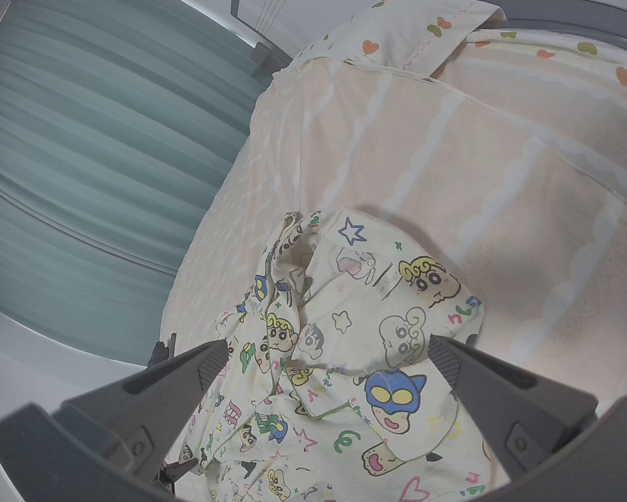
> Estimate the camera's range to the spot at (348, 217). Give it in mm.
about 184 mm
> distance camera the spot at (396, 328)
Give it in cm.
about 15 cm
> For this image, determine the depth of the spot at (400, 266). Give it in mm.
about 162 mm
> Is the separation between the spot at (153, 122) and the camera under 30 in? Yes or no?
no
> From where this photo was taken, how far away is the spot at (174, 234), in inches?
about 58 in
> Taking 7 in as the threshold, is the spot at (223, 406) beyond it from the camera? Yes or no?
yes
